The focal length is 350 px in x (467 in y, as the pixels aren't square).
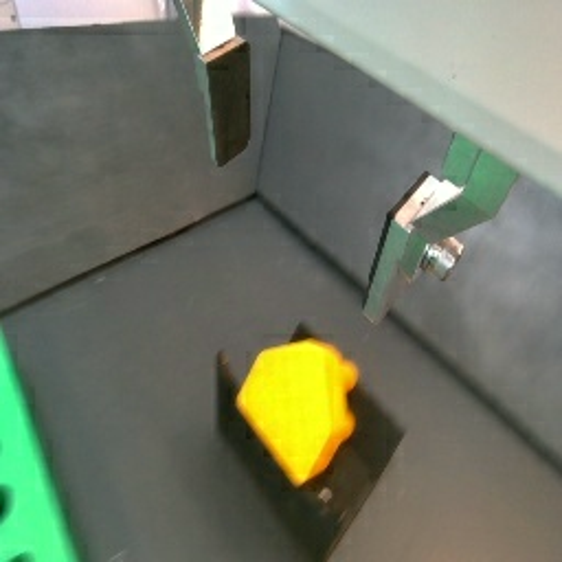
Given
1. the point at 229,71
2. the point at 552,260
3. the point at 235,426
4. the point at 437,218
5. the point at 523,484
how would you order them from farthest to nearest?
the point at 552,260
the point at 523,484
the point at 235,426
the point at 229,71
the point at 437,218

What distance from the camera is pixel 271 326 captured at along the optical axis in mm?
383

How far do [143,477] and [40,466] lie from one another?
0.075 metres

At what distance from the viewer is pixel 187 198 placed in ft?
1.518

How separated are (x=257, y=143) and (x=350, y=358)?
29.8 centimetres

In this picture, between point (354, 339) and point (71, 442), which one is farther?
point (354, 339)

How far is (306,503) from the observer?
0.223 m

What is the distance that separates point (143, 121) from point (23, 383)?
0.262 meters

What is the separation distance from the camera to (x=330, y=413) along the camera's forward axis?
21.3 centimetres

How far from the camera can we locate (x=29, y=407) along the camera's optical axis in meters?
0.291

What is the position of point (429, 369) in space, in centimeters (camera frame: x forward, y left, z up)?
(37.2, -16.8, -7.1)

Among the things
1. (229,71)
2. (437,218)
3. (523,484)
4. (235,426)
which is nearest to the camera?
(437,218)

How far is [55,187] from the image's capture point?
37.4 centimetres

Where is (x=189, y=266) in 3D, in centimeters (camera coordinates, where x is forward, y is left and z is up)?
(42.5, 10.4, 1.5)

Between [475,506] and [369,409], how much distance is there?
10.7 centimetres

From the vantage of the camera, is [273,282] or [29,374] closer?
[29,374]

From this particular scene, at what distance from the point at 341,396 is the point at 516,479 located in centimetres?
20.1

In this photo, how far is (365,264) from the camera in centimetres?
43.2

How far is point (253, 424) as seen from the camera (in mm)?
237

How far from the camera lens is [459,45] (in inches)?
2.37

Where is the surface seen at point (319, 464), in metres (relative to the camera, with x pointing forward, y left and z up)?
(0.217, -0.028, -0.086)

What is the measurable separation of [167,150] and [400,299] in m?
0.326
